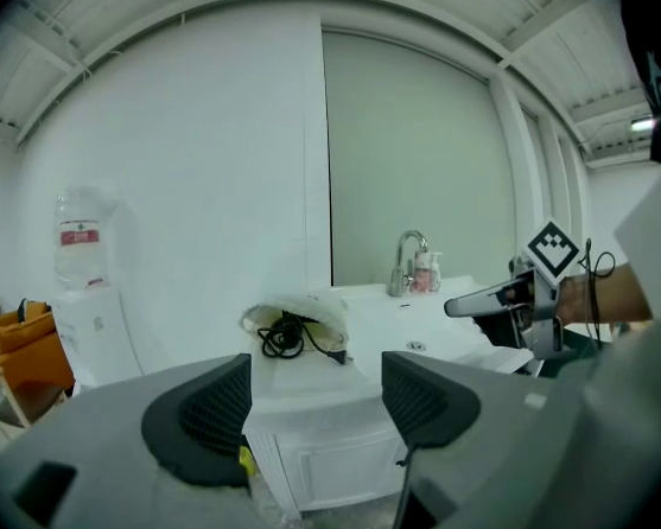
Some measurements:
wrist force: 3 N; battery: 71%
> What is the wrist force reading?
3 N
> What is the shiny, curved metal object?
A faucet
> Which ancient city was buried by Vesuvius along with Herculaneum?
Pompeii
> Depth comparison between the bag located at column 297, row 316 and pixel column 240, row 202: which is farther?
pixel column 240, row 202
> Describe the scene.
A white washbasin with a cabinet below stands against a pale wall, with a large mirror-like panel behind it. A black cable spills from a pale pouch on the left of the counter, and a second gripper reaches in from the right beside someone's arm. A clear plastic bag and something orange are off to the left.
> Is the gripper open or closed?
The near gripper is open.
